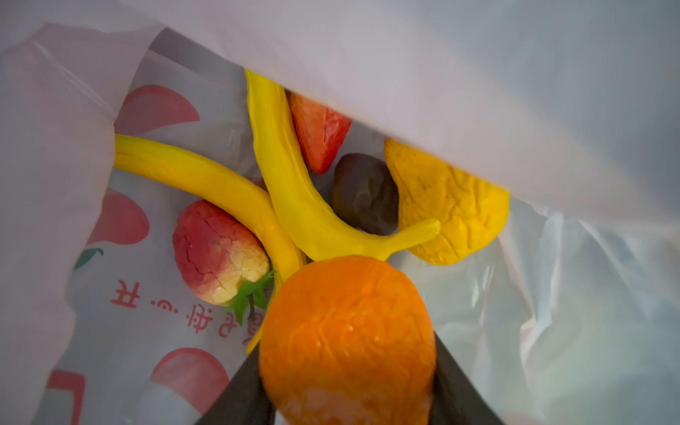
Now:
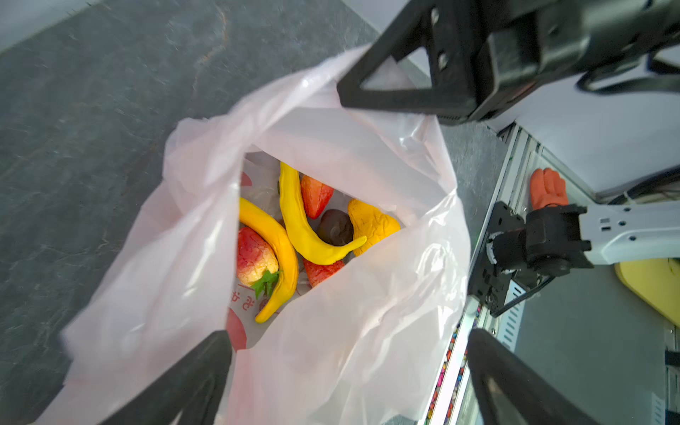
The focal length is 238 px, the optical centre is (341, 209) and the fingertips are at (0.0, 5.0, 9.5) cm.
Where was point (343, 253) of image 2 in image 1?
[388, 251]
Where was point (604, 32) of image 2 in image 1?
out of view
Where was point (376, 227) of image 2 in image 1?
[457, 198]
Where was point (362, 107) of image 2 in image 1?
out of view
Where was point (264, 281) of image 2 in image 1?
[244, 295]
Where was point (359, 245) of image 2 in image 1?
[423, 240]
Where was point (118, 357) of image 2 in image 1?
out of view
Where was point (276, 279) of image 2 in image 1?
[268, 285]
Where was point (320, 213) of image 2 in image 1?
[330, 162]
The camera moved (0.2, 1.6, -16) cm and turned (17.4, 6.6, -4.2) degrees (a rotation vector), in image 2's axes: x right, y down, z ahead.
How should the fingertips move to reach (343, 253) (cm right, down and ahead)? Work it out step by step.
Same point in image 1: (388, 251)
Lens distortion: small
Without the rotation = (388, 251) rotated by (-17.4, -6.6, 4.2) degrees = (357, 334)
Disparity in y = 334 - 253 = 81 px
Pixels from centre = 334 - 209 = 125 px
Depth = (focal length * move down - pixels from centre * move ahead) / disparity = (238 * 1.6 - 125 * (-16)) / 81 = (380.8 - (-2000)) / 81 = 2380.8 / 81 = 29.4 cm
Right of the camera: about 0.3 cm
Down from the camera: about 5.0 cm
From the fingertips = (right, down, depth) - fingertips = (0.3, 5.0, 29.4) - (0.0, 5.0, 9.5) = (0.3, 0.0, 19.9) cm
Is that point where the fingertips would close? no
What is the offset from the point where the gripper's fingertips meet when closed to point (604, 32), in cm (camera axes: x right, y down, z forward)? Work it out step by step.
Same point in image 1: out of view, so can't triangulate
Depth by eye: about 9.6 cm
Right of the camera: about 10.7 cm
Down from the camera: about -6.7 cm
From the fingertips = (right, down, depth) - fingertips = (10.7, -6.7, 9.6) - (0.0, 5.0, 9.5) = (10.7, -11.7, 0.1) cm
Is that point where the fingertips would close? no
